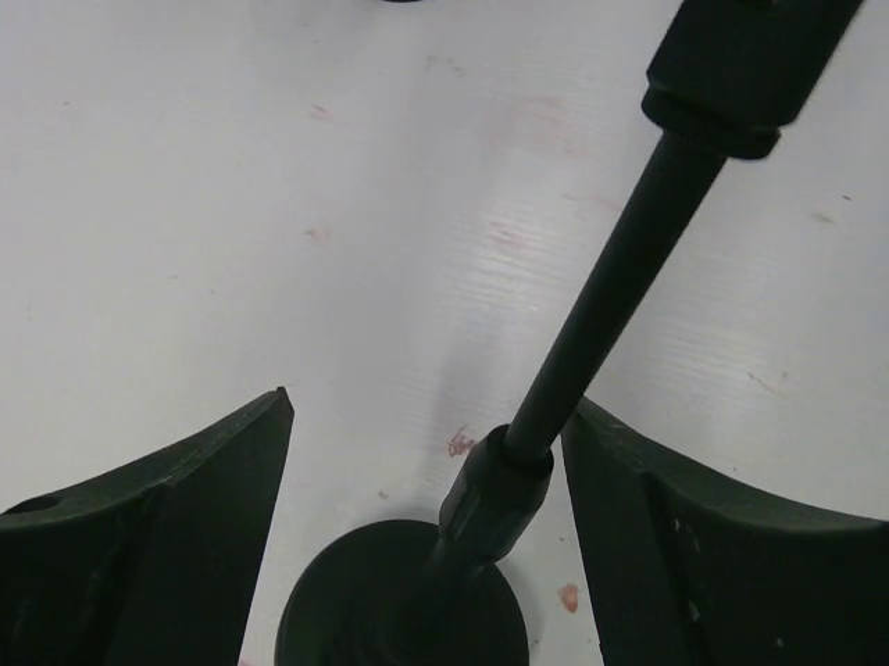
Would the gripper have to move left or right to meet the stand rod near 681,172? The stand rod near 681,172? right.
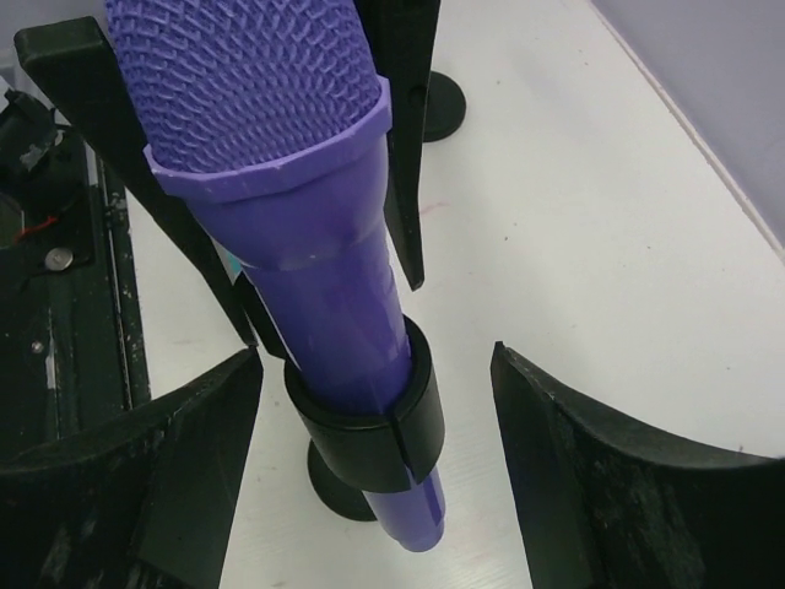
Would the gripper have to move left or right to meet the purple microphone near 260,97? The purple microphone near 260,97? left.
